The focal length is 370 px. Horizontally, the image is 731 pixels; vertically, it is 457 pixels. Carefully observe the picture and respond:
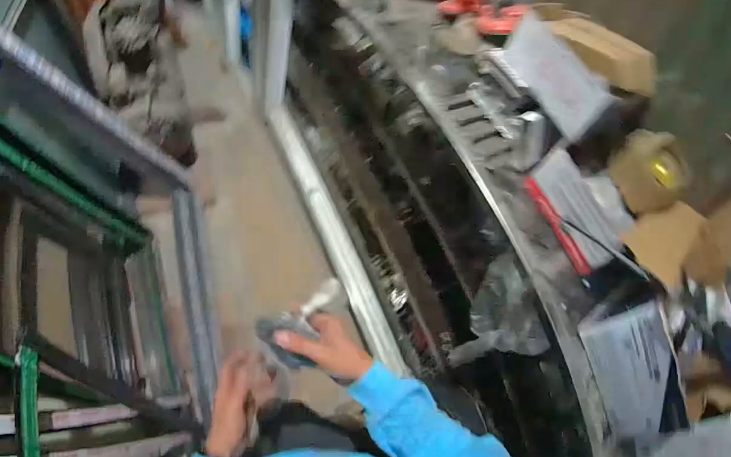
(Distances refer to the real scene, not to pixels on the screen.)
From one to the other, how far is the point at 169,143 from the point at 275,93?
0.562 metres

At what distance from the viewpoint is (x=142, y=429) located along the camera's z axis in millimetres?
935

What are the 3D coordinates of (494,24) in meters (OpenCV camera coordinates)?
(0.315, -0.440, 0.713)

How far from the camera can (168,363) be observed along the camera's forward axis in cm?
115.6

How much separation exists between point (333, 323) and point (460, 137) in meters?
0.408

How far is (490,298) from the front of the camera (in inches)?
30.23

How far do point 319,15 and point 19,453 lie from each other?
147.2 cm

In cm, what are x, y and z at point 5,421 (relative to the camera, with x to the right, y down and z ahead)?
(-58.3, 35.5, 34.2)

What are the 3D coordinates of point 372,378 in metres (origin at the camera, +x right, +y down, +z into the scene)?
(0.016, 0.192, 0.454)

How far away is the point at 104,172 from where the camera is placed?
1014mm

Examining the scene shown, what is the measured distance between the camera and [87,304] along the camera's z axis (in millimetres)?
1240

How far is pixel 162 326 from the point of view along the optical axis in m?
1.226

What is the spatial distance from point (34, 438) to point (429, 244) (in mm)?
1009

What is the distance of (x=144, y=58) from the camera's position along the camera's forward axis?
3.412ft

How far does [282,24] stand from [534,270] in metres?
1.254

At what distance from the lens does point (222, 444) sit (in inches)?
15.67

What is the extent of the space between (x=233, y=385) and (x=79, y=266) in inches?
53.91

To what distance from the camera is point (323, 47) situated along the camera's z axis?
1212 mm
